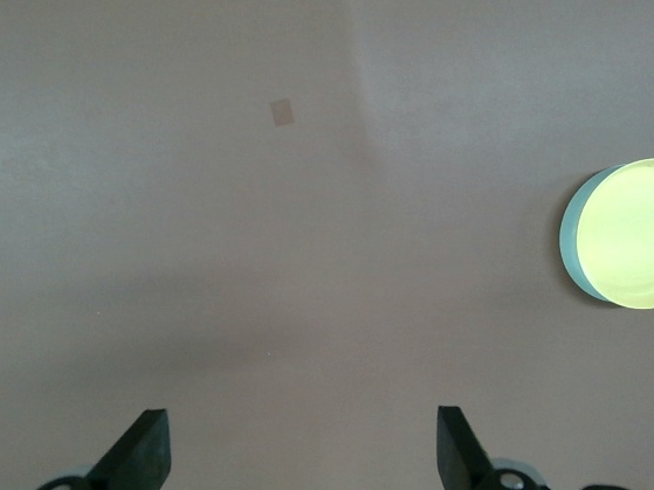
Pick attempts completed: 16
Next, the distance between the point at [112, 418] and the yellow plate at [641, 232]. Roughly is fine. Write numbers in words. Seventy-three centimetres
Let me know the depth of the point at [276, 459]. Roughly is fine. Write numbers in words. Sixty-one centimetres
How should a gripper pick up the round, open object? Gently, by its rim.
Q: distance between the point at [276, 459] and the point at [232, 270]? Roughly is fine. Write numbers in words. Twenty-seven centimetres
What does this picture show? A round object, yellow-green inside and blue outside, sits at the right edge of a plain greyish surface, with two dark gripper fingers at the bottom.
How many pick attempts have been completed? 16 pick attempts have been completed.
What's the range from the camera to the point at [348, 50]? Roughly is fine. Write numbers in words. Fifty-four centimetres
